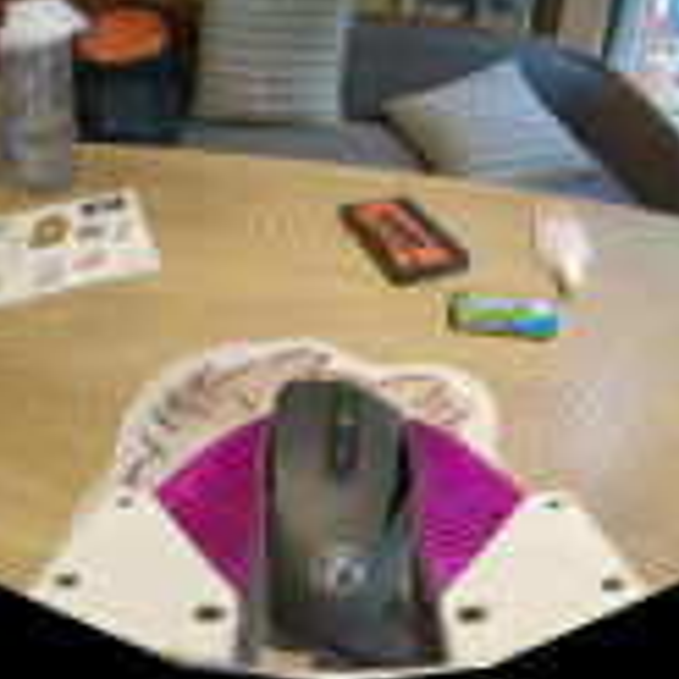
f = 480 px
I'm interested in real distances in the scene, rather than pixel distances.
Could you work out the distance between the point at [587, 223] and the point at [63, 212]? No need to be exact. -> About 62 cm.
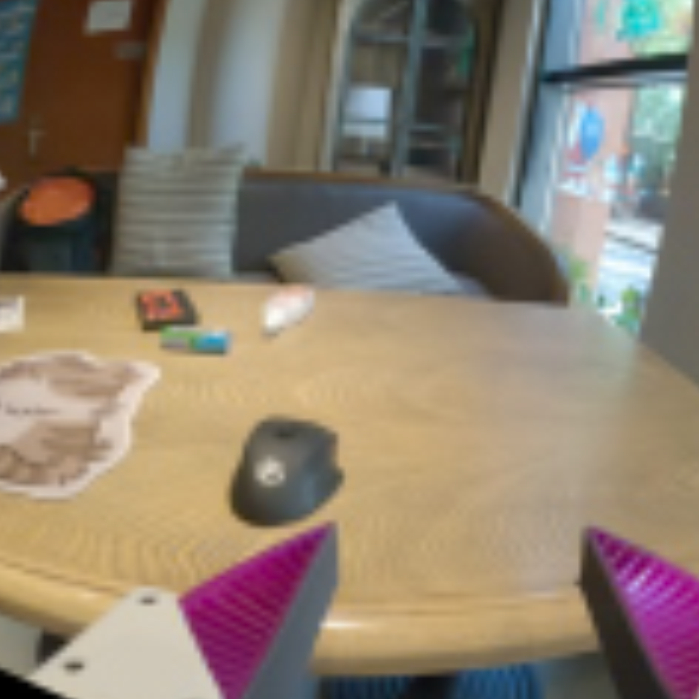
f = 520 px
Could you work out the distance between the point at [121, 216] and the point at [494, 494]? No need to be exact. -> About 154 cm.
